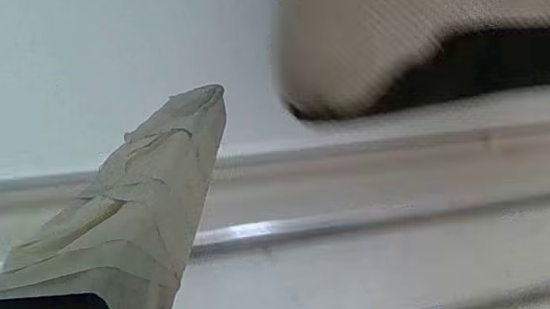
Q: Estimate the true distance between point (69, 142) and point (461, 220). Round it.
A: approx 0.15 metres
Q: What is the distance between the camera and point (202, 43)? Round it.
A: Around 0.22 metres.
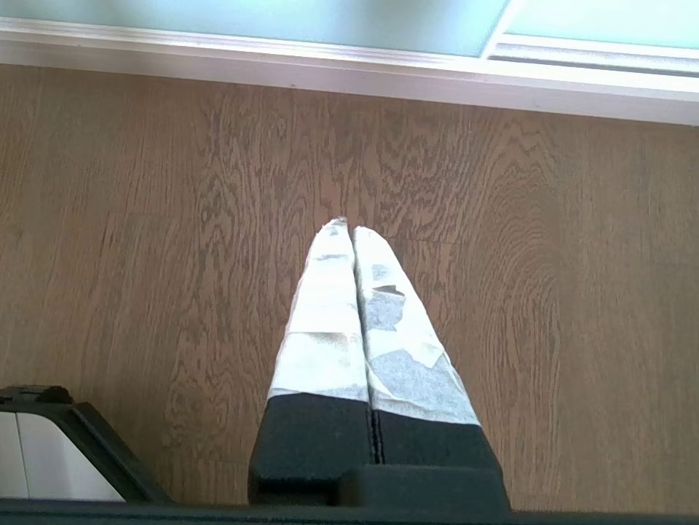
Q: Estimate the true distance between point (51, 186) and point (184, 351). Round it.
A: approx 0.31 metres
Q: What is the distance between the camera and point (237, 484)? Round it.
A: Around 0.58 metres.
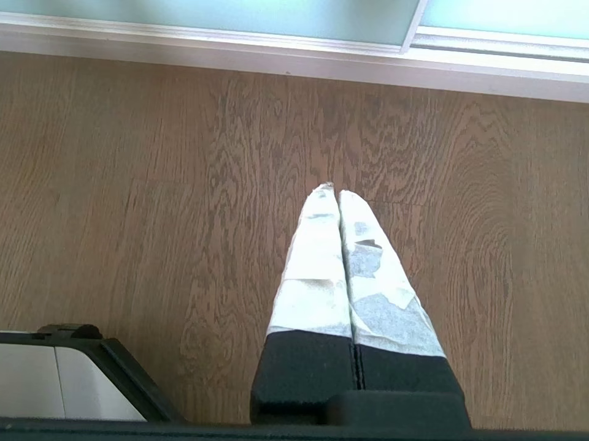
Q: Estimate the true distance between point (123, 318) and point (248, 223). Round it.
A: approx 0.24 metres
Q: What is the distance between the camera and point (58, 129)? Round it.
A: Around 0.68 metres.
